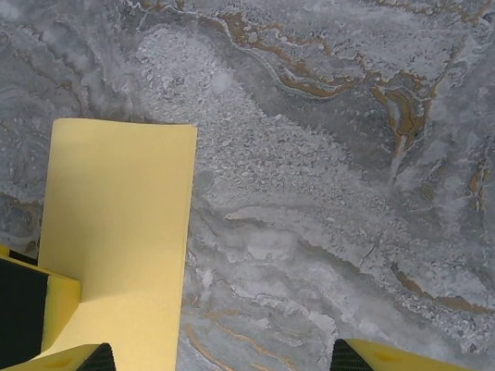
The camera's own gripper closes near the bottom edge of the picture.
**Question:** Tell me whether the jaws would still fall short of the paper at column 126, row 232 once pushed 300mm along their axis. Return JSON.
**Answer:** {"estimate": false}

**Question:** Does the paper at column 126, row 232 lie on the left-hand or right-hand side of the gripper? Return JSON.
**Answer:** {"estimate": "left"}

